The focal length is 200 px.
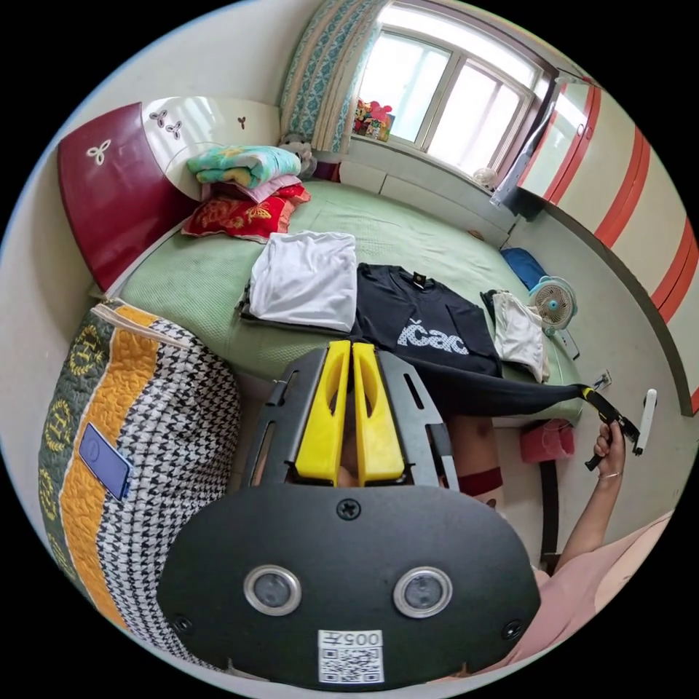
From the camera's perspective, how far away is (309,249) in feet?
2.107

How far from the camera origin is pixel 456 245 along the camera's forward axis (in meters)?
1.327

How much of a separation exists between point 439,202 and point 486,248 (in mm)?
660

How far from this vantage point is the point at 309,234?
0.681 m

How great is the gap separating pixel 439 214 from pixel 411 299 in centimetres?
168.6

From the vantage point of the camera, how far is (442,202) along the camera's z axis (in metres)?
1.601

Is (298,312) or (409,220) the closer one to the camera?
(298,312)

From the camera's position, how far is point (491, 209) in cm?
154.9

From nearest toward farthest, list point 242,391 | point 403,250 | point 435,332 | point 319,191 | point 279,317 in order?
point 279,317 < point 435,332 < point 242,391 < point 403,250 < point 319,191

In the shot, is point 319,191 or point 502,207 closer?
point 319,191

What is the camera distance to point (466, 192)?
1480mm

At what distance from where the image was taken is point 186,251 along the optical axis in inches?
23.37

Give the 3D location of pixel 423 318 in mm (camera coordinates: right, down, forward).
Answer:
(250, -125, 700)

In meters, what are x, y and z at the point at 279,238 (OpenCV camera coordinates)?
(-0.267, -0.419, 0.651)

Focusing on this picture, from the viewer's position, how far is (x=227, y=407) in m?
0.617

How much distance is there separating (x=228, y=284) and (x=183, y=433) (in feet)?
1.519

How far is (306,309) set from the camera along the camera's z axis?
547mm

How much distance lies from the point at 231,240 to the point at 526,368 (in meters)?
1.371

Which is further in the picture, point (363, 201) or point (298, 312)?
point (363, 201)

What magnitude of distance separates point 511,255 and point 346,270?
2.038 metres

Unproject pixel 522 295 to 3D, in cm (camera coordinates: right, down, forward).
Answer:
(128.3, -43.6, 119.9)

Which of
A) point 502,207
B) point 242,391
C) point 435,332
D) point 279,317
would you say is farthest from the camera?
point 502,207

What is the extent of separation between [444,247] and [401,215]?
0.458 meters
